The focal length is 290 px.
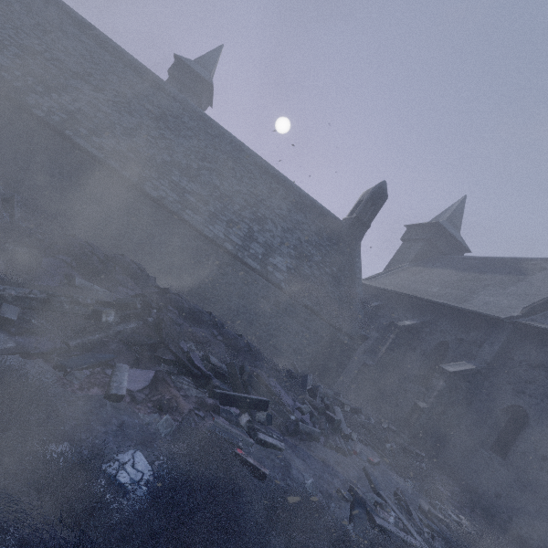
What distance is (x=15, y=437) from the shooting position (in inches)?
95.8

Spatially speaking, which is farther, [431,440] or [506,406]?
[431,440]

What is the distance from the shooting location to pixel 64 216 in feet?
34.1

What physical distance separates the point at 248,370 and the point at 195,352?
148cm

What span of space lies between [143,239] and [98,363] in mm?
8241

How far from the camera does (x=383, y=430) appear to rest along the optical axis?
1205 centimetres

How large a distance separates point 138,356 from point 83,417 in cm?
190

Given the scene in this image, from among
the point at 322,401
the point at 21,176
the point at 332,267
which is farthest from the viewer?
the point at 332,267

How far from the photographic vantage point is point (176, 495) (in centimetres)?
279

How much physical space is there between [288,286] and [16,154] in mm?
11538

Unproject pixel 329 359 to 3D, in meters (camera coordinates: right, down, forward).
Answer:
(2.49, 3.85, 13.42)

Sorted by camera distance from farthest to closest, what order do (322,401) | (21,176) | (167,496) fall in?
(21,176)
(322,401)
(167,496)

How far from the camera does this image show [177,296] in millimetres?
8940

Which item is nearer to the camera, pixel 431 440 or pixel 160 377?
pixel 160 377

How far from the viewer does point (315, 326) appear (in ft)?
44.4

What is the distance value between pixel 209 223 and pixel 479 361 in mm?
13102

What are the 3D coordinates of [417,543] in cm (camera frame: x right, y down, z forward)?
(265, 498, 560)

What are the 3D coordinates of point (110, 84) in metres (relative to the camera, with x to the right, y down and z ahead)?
(-8.11, -9.44, 14.11)

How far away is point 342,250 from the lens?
58.2 ft

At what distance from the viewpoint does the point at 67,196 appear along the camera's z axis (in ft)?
36.1

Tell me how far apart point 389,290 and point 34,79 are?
21746 millimetres

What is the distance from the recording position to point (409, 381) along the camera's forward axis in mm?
15342

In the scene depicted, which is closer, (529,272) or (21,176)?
(21,176)
